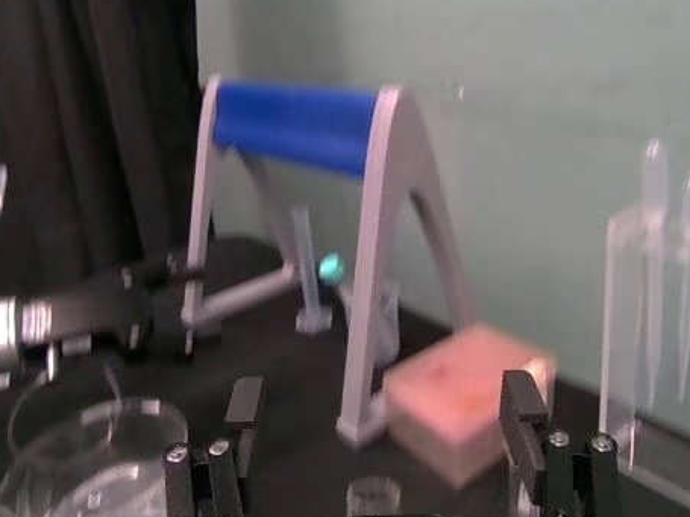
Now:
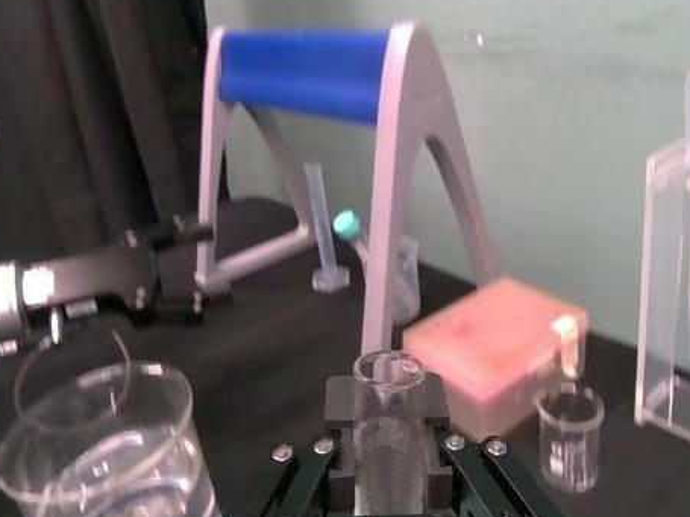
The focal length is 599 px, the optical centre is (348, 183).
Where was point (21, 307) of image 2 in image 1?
[19, 342]
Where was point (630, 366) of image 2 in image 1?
[593, 411]
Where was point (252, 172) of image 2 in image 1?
[238, 210]
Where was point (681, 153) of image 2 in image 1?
[638, 217]
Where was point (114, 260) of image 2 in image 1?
[110, 299]
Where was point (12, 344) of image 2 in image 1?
[6, 379]
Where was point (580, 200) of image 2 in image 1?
[552, 248]
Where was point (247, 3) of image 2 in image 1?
[238, 45]
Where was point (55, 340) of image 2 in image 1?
[50, 376]
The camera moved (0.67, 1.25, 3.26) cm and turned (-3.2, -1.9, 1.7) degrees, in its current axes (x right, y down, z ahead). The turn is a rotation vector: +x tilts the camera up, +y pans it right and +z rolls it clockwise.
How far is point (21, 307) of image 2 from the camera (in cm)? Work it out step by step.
Match in image 1: (19, 342)
Lens distortion: small
With the camera's turn undone = (19, 342) rotated by (3.2, 1.9, -1.7) degrees = (53, 313)
Disparity in x = 53 - 21 = 32 px
Pixels from centre = 53 - 348 = -295 px
Depth = (focal length * move right - pixels from centre * move ahead) / disparity = (599 * 0.67 - (-295) * 3.26) / 32 = (401.33 - (-961.7)) / 32 = 1363.03 / 32 = 42.6 cm
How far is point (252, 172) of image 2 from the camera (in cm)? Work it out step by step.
Match in image 1: (238, 210)
Lens distortion: small
With the camera's turn undone = (238, 210) rotated by (3.2, 1.9, -1.7) degrees = (259, 179)
Disparity in x = 259 - 252 = 7 px, too small to triangulate
Depth by eye: about 156.4 cm
